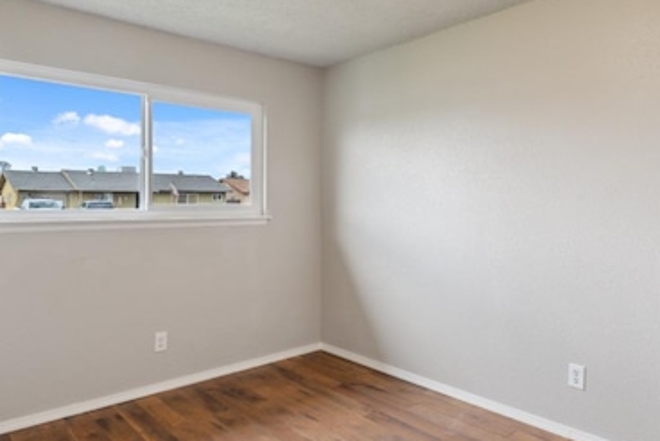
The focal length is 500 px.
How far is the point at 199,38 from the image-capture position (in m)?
3.33

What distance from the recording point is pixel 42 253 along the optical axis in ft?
9.20

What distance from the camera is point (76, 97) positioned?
294cm

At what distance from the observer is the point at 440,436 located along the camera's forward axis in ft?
8.64

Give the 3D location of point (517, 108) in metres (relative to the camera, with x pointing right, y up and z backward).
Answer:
(1.06, 0.63, -2.76)

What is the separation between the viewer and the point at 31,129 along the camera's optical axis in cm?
278

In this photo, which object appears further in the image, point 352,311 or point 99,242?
point 352,311

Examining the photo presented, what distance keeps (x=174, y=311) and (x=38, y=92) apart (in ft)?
5.03

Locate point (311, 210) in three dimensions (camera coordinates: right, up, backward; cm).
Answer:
(-15, 9, -407)

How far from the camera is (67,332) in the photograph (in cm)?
291

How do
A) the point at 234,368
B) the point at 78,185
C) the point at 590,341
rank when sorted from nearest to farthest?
the point at 590,341, the point at 78,185, the point at 234,368

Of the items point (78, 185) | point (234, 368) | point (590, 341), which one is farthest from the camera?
point (234, 368)

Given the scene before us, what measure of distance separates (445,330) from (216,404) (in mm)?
1484

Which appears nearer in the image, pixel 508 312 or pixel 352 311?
pixel 508 312

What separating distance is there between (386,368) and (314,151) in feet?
5.81

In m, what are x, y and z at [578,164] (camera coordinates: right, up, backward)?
(1.27, 0.29, -2.51)

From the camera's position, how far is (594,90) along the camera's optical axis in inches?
95.6

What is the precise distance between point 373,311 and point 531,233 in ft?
4.50

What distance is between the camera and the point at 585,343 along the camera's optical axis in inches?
98.9

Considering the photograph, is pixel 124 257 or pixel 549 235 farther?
pixel 124 257

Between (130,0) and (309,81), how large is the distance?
159cm

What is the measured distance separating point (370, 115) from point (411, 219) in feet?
2.82

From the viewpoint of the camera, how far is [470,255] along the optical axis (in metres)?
3.01
